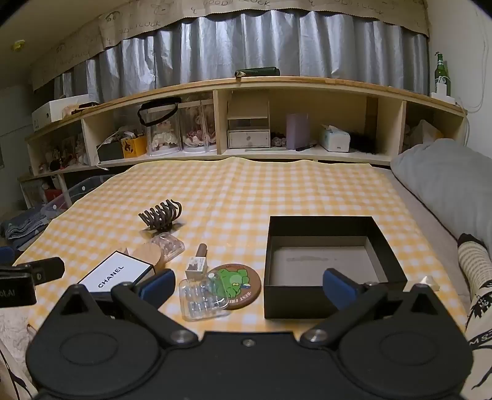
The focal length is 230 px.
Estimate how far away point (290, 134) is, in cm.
85.1
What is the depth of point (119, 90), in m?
1.025
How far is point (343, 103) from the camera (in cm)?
89.4
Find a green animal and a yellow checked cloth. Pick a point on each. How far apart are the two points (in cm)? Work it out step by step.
Green animal: pixel (233, 279), depth ≈ 36.5 cm
Yellow checked cloth: pixel (229, 199), depth ≈ 60.7 cm
Offset in the image plane ≈ 14.9 cm
Depth offset = 60.7 - 36.5 = 24.2 cm
Straight-line distance = sqrt(offset in the image plane^2 + depth offset^2) = sqrt(14.9^2 + 24.2^2) = 28.4 cm
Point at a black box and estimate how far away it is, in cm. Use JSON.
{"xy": [303, 246], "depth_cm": 43.5}
